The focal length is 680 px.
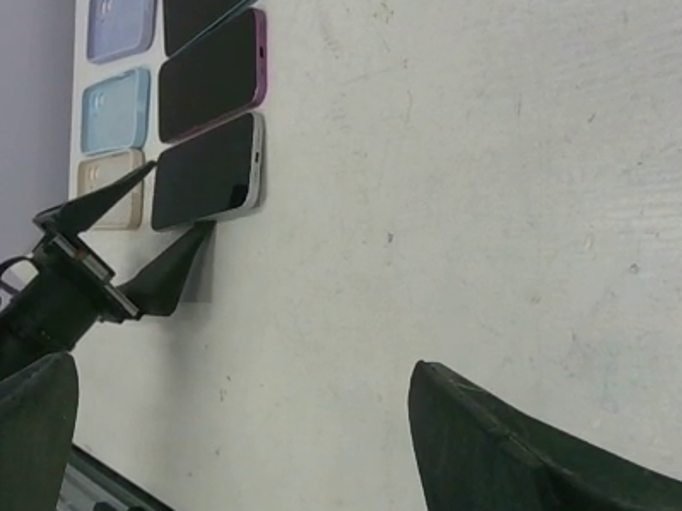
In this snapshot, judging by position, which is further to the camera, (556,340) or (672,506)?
(556,340)

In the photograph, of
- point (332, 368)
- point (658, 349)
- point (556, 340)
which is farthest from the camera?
point (332, 368)

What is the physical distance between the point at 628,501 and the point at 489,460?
0.097ft

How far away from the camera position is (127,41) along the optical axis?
0.643 meters

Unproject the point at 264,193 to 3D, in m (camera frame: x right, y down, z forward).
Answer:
(-0.053, -0.042, 0.461)

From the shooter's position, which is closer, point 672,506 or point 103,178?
point 672,506

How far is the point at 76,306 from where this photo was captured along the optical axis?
45.5cm

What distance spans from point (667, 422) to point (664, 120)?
0.365ft

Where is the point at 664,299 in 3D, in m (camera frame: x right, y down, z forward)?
(0.117, 0.017, 0.261)

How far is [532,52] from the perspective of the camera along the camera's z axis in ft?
1.016

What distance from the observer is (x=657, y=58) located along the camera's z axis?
26.9 cm

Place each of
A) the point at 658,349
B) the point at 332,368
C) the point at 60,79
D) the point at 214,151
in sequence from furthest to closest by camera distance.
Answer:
the point at 60,79
the point at 214,151
the point at 332,368
the point at 658,349

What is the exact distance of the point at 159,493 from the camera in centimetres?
55.9

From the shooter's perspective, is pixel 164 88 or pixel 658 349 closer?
pixel 658 349

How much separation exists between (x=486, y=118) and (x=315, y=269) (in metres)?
0.141

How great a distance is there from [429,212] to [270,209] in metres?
0.139

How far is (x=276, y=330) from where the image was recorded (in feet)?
1.453

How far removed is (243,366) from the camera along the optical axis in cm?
47.0

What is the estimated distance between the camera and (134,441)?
0.603m

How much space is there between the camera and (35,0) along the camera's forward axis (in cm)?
79.5

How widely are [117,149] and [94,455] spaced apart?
0.320 metres

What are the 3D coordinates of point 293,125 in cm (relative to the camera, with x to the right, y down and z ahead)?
(-3.2, -8.4, 43.9)

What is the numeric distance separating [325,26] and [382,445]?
250 millimetres
